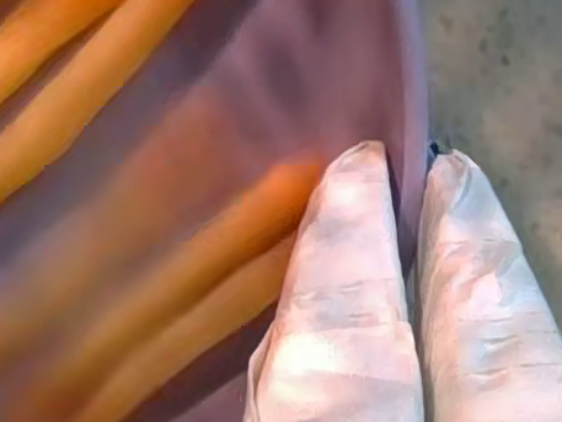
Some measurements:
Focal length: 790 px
How far away does point <83, 4> sit from the point where this was shot?

15.4 centimetres.

Please report the distance between the lens and point <48, 148>.

16.5 centimetres.

the depth at point <299, 37>?

14.6 centimetres.

Is point <183, 314> at less than 10 centimetres from the camera? True or false?

False.

How far away does point <233, 139> sit from the point where this was shot?

15.9 centimetres.

Estimate depth: point <310, 51>.

14.5 centimetres.

How far from the camera would you say point <542, 27> is?

16.5 centimetres.

